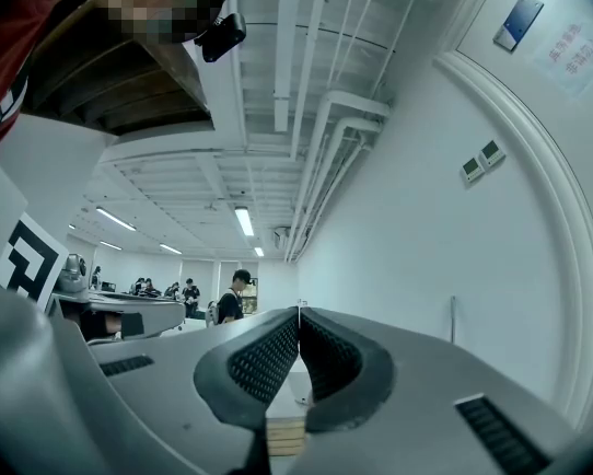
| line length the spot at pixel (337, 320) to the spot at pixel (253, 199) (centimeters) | 265 |
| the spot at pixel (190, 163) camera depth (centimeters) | 191 |
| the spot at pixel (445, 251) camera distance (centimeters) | 64 |
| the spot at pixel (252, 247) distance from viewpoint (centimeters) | 452 |
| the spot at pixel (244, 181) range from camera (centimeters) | 238 |
